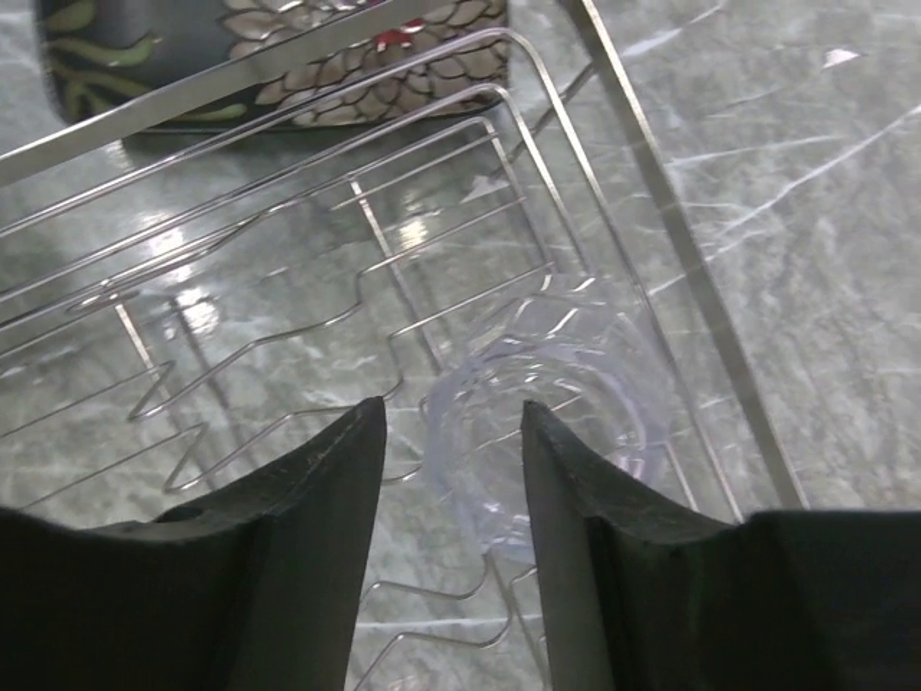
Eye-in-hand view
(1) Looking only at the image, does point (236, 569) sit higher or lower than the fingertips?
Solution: lower
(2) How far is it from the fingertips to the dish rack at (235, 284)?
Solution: about 159 mm
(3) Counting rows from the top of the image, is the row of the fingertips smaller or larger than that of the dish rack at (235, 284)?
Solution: larger
